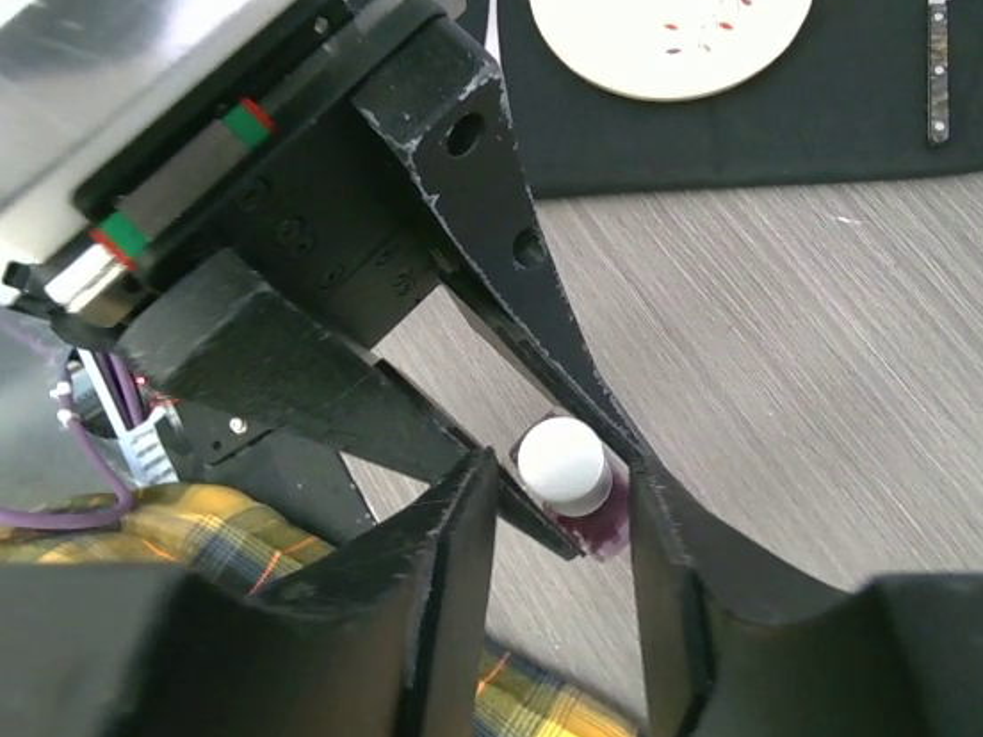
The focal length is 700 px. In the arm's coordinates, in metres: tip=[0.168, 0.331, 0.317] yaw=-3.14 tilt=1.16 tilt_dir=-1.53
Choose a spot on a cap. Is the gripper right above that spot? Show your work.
Cap: at (565, 460)
Going straight down, the gripper lands at: (559, 467)
Offset right in the image ≈ 0.003 m
Offset up in the image ≈ -0.003 m
Image right, in the arm's axes = (cos(yaw), sin(yaw)) = (cos(-3.14), sin(-3.14)) = (-1.000, -0.002)
Image up, in the arm's axes = (-sin(yaw), cos(yaw)) = (0.002, -1.000)
Move = offset right × image right + offset up × image up = 0.003 × (-1.000, -0.002) + (-0.003) × (0.002, -1.000) = (-0.003, 0.003) m
Goal = tip + move = (0.168, 0.331) + (-0.003, 0.003) = (0.165, 0.334) m
Length of the move = √((-0.003)² + 0.003²) = 0.004 m
Lined up (within 0.02 m)? 0.004 < 0.02, so yes
